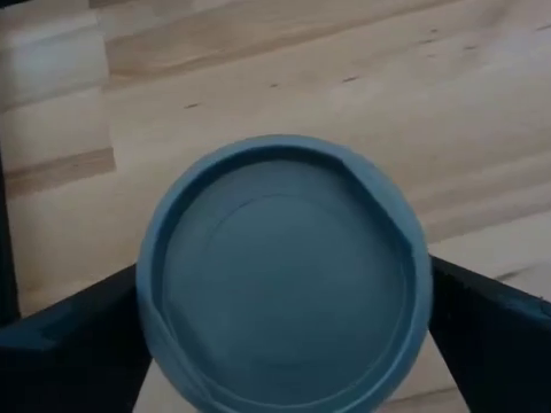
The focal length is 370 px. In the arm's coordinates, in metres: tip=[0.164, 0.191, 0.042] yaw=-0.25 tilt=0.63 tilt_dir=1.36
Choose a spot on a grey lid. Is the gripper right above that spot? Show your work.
Grey lid: at (285, 279)
Spot straight below the gripper: (301, 275)
Gap right in the image ≈ -0.005 m
Gap up in the image ≈ -0.004 m
Image right, in the arm's axes = (cos(yaw), sin(yaw)) = (cos(-0.25), sin(-0.25)) = (0.969, -0.247)
Image up, in the arm's axes = (-sin(yaw), cos(yaw)) = (0.247, 0.969)
Move = gap right * image right + gap up * image up = -0.005 * (0.969, -0.247) + (-0.004) * (0.247, 0.969) = (-0.006, -0.003) m
Goal = tip + move = (0.164, 0.191) + (-0.006, -0.003) = (0.158, 0.188) m
Length of the move = sqrt((-0.006)^2 + (-0.003)^2) = 0.007 m
Lined up (within 0.02 m)? 0.007 < 0.02, so yes
